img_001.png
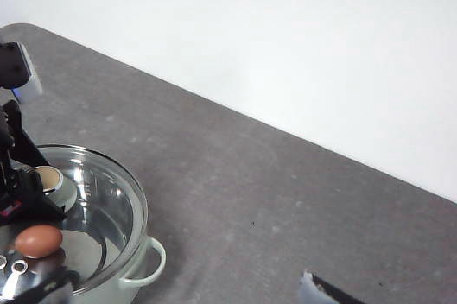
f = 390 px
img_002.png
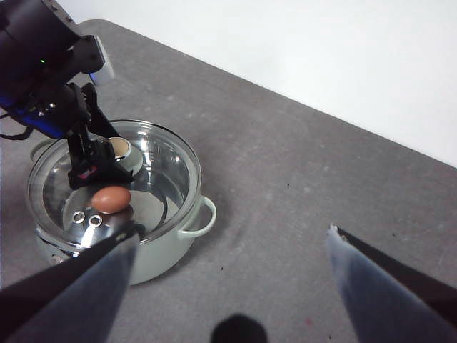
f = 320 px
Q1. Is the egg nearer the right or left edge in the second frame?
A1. left

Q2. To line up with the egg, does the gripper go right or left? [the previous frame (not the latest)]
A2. left

